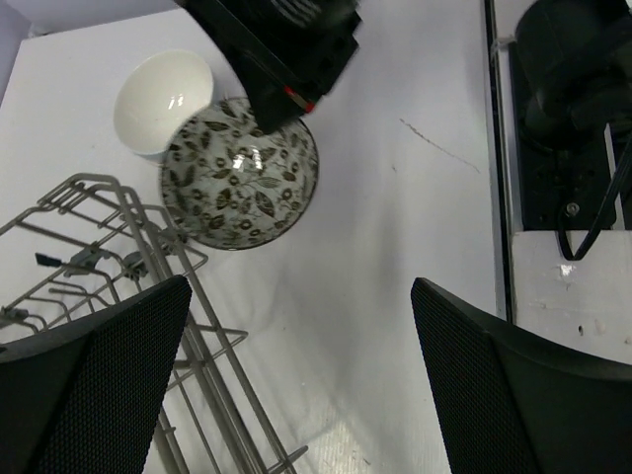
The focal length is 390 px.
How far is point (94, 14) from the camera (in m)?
0.612
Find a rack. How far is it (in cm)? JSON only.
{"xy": [71, 291], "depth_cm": 44.2}
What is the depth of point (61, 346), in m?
0.079
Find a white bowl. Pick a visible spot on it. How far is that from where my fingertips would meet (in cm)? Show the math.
Where the fingertips would meet: at (299, 285), depth ~ 14.9 cm
White bowl: at (168, 89), depth ~ 42.8 cm
Ahead = object depth - fingertip depth = 42.8 - 14.9 = 27.9 cm
Right of the fingertips ~ -15.7 cm
Down from the fingertips ~ -18.5 cm
Straight-line distance = sqrt(ahead**2 + right**2 + down**2) = sqrt(27.9**2 + (-15.7)**2 + (-18.5)**2) = 37.0 cm
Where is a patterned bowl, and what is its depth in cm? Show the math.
Pixel: (238, 185)
Opposite edges: (169, 148), (308, 205)
Apparent span = sqrt((308 - 169)**2 + (205 - 148)**2) = 150 px
Actual span ~ 11.4 cm
Distance from the camera = focal length * actual span / apparent span = 390 * 11.4 / 150 = 29.6 cm
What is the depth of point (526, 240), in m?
0.336
